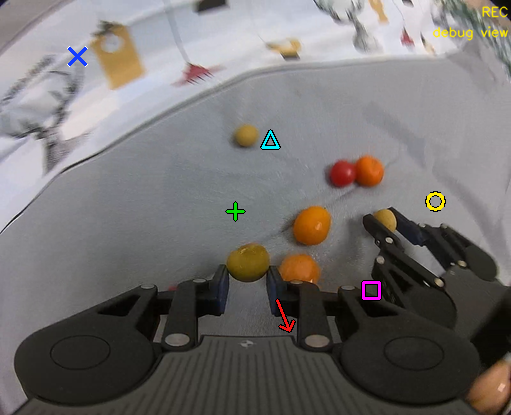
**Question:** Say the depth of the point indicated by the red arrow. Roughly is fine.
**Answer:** 188 mm

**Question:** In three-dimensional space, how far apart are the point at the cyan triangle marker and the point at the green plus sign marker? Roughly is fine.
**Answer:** 94 mm

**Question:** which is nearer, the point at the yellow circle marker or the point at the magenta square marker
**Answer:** The point at the magenta square marker

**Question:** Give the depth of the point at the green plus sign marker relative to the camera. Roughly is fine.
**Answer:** 227 mm

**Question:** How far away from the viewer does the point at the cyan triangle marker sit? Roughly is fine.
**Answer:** 258 mm

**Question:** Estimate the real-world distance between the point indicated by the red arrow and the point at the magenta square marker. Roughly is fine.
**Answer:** 88 mm

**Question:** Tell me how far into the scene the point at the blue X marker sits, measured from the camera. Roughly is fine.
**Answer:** 219 mm

